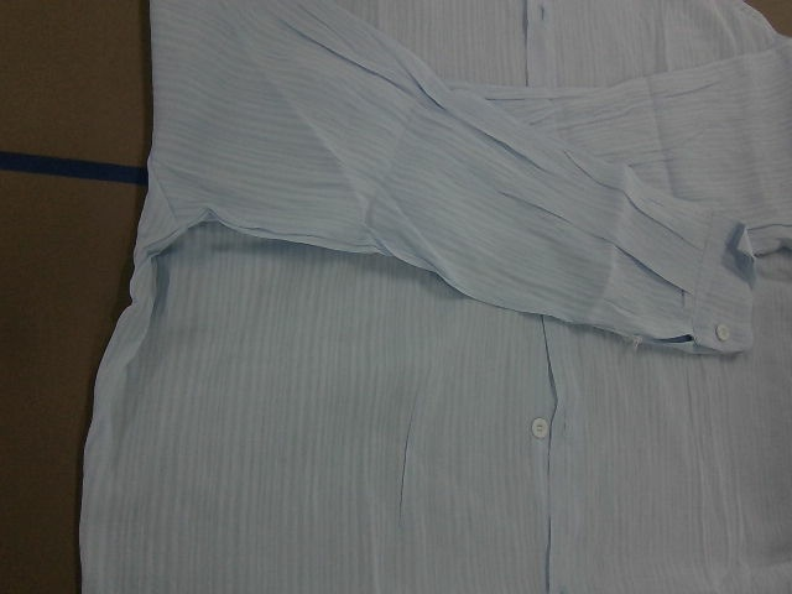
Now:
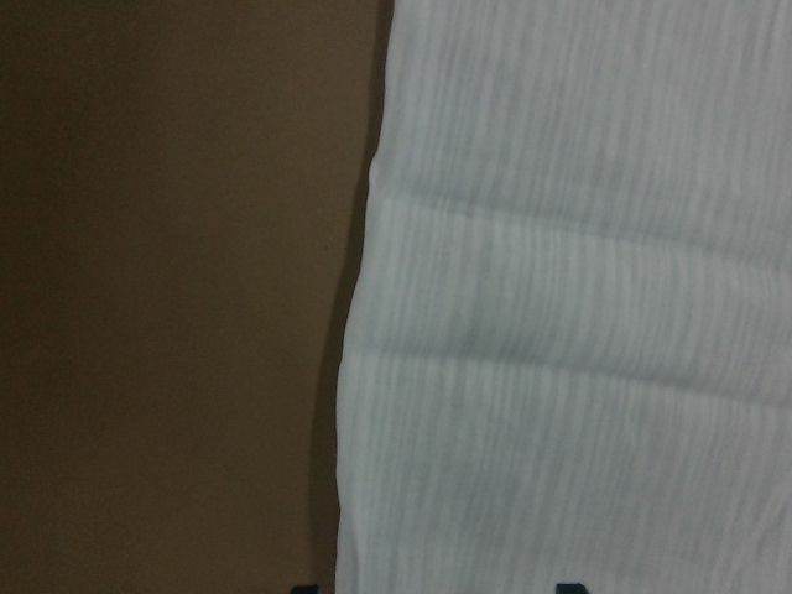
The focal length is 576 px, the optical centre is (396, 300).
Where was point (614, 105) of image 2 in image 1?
[227, 575]
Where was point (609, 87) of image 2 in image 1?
[222, 566]
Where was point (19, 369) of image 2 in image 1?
out of view
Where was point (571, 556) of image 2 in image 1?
out of view
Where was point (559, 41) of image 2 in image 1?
[188, 551]
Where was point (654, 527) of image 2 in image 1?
out of view
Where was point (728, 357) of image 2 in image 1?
out of view
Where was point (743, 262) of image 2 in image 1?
out of view
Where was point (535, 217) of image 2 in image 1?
out of view
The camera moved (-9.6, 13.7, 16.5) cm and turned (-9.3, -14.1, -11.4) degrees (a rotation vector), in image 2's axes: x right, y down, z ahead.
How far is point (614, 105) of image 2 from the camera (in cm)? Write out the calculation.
Same point in image 1: (227, 575)
Lens distortion: small
Without the rotation = (227, 575) rotated by (9.3, 14.1, 11.4) degrees = (341, 437)
Parallax in y = 437 − 105 = 332 px
Pixels from centre = 437 − 300 = 137 px
Depth = (focal length × move down − pixels from centre × move ahead) ÷ parallax = (576 × 13.7 − 137 × 16.5) ÷ 332 = (7891.2 − 2260.5) ÷ 332 = 5630.7 ÷ 332 = 17.0 cm
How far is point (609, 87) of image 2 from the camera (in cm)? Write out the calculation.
Same point in image 1: (222, 566)
Lens distortion: small
Without the rotation = (222, 566) rotated by (9.3, 14.1, 11.4) degrees = (338, 428)
Parallax in y = 428 − 87 = 341 px
Pixels from centre = 428 − 300 = 128 px
Depth = (focal length × move down − pixels from centre × move ahead) ÷ parallax = (576 × 13.7 − 128 × 16.5) ÷ 341 = (7891.2 − 2112) ÷ 341 = 5779.2 ÷ 341 = 16.9 cm
